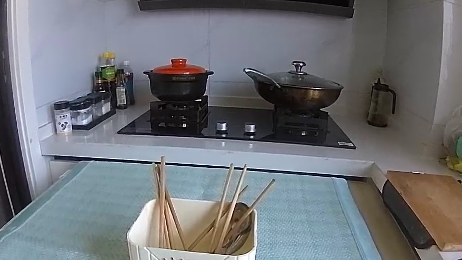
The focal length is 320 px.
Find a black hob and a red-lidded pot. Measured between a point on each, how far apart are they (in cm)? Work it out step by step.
Black hob: pixel (199, 120), depth ≈ 111.7 cm
Red-lidded pot: pixel (179, 80), depth ≈ 106.2 cm
Difference across the image ≈ 14.9 cm
Depth difference = 111.7 - 106.2 = 5.5 cm
Total distance = √(difference across the image² + depth difference²) = √(14.9² + 5.5²) = 15.9 cm
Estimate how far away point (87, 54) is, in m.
1.23
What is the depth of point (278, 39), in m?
1.24
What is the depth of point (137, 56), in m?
1.38
